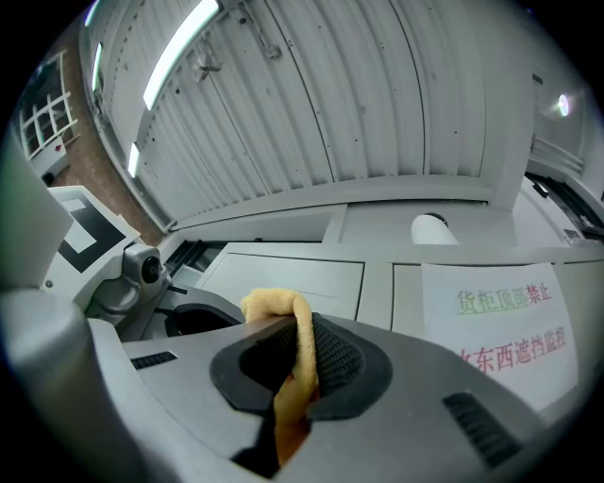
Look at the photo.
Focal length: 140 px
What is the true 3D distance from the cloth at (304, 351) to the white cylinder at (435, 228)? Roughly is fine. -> 233 millimeters.
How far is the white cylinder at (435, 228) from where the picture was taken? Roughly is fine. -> 169 millimeters.
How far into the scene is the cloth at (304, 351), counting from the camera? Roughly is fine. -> 83 millimeters.
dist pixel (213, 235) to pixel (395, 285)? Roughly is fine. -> 2595 millimeters.
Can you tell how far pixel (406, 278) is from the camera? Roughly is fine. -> 124 millimeters.
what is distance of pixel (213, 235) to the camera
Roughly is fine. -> 2159 millimeters.
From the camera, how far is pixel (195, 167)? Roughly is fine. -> 1566 millimeters.
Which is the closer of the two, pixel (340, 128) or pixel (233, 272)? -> Pixel (233, 272).
